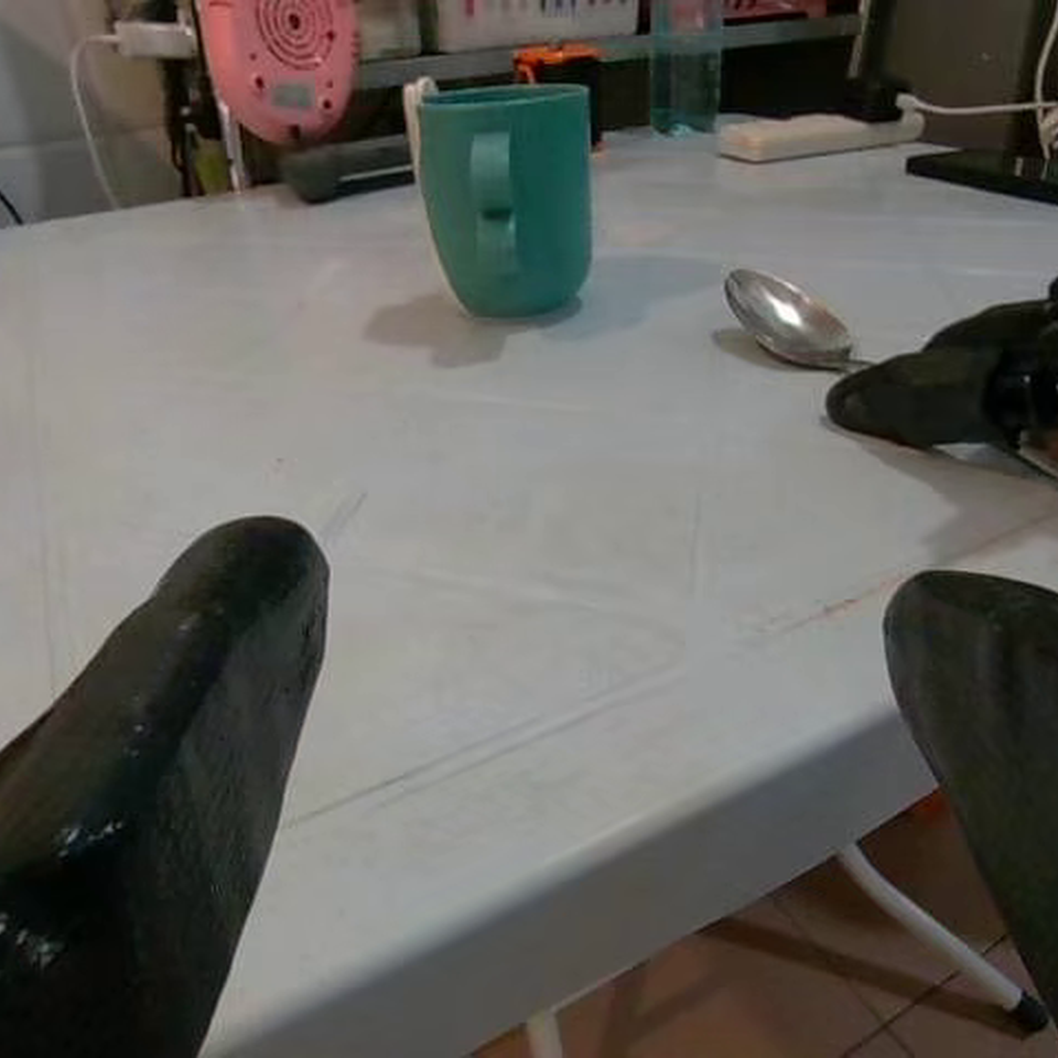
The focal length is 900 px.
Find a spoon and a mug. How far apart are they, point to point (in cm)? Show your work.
Spoon: at (792, 325), depth: about 34.5 cm
Mug: at (503, 159), depth: about 34.6 cm
Offset across the image: about 12.8 cm
Depth offset = 34.6 - 34.5 = 0.1 cm
Straight-line distance = sqrt(offset across the image^2 + depth offset^2) = sqrt(12.8^2 + 0.1^2) = 12.8 cm
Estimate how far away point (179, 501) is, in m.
0.285
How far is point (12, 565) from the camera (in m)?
0.259
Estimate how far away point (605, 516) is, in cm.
26.1
